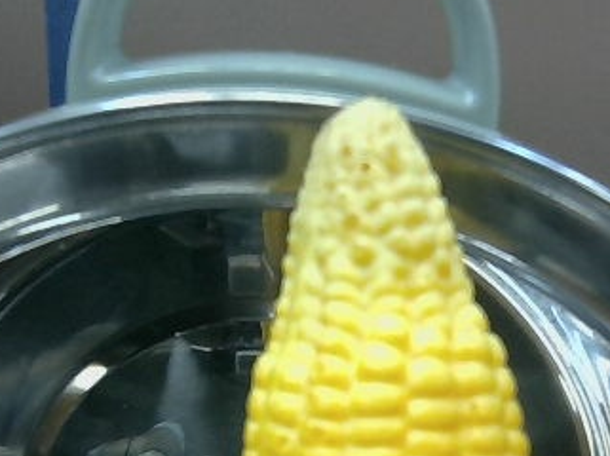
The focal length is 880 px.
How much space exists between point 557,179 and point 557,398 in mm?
100

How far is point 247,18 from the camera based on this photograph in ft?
0.872

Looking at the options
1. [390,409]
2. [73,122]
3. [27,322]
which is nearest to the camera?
[390,409]

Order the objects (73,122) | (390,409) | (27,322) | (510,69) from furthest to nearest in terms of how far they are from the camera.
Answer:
(510,69) → (27,322) → (73,122) → (390,409)

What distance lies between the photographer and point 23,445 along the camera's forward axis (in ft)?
0.814

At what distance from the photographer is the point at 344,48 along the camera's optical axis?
26.8cm

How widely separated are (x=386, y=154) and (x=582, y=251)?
0.150ft

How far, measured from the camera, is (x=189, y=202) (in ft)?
0.484

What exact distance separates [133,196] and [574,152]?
17.2 centimetres

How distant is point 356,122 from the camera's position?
126 millimetres

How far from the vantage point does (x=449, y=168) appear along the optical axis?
0.465 ft

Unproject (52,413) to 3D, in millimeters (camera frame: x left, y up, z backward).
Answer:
(72, -53, -248)

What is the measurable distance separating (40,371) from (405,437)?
156 mm

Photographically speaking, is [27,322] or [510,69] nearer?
[27,322]

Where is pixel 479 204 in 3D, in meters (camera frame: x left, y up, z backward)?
(-0.029, 0.004, -0.147)

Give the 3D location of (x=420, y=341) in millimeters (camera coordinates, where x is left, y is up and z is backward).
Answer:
(-15, -15, -115)

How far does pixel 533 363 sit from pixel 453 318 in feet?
0.369

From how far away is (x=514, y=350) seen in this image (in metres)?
0.224

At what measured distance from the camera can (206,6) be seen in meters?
0.265

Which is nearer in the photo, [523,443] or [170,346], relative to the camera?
[523,443]

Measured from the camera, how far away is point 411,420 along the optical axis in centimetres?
11.2

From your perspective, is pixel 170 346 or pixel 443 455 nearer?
pixel 443 455
